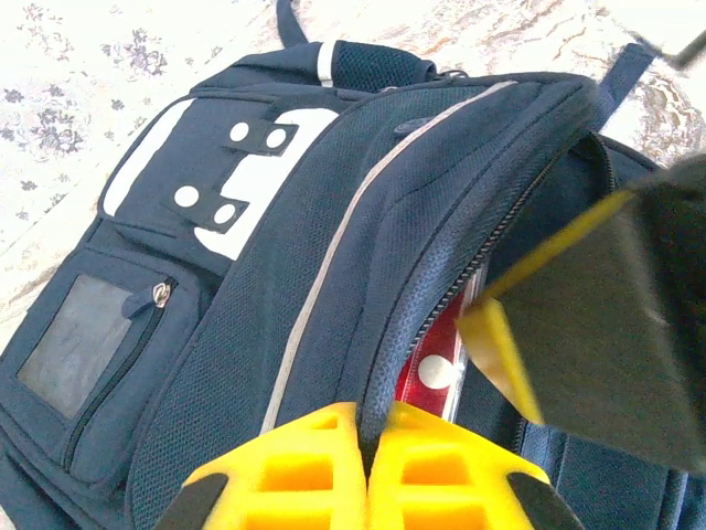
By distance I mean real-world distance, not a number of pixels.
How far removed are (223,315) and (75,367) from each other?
12.9cm

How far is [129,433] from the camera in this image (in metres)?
0.21

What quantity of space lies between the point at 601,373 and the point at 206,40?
1.641 ft

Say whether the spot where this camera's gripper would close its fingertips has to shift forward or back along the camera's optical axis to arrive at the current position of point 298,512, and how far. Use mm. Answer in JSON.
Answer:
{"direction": "back", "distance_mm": 35}

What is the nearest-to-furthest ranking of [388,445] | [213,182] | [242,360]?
1. [388,445]
2. [242,360]
3. [213,182]

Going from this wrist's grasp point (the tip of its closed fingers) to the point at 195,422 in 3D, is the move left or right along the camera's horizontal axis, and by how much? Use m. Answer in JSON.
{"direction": "left", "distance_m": 0.066}

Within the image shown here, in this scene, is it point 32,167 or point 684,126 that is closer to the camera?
point 684,126

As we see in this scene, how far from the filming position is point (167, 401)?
7.30 inches

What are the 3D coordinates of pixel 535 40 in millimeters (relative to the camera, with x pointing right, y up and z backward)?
(162, 196, -374)

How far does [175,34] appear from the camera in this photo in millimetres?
439

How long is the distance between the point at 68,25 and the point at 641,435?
0.48m

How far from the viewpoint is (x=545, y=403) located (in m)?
0.11

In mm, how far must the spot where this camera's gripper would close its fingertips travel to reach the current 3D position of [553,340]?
50

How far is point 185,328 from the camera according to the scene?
231 mm

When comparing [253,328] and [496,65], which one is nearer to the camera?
[253,328]

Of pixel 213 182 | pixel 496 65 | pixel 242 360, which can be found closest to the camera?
pixel 242 360

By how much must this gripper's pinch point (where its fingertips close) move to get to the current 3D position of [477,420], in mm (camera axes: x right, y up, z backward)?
(41, -17, -51)

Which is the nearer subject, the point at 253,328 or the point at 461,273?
the point at 461,273

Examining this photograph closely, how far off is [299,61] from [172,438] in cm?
26.6

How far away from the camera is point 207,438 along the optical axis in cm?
17.6

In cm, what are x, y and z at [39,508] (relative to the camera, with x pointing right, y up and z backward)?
(-17.1, -13.4, -23.6)

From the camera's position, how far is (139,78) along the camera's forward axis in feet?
1.43

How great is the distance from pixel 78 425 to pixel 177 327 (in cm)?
7.4

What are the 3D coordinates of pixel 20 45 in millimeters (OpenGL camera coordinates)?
(-273, 181, -355)

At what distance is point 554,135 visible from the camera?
102 mm

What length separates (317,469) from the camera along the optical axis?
0.235ft

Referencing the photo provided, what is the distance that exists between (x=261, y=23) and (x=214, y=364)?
1.386ft
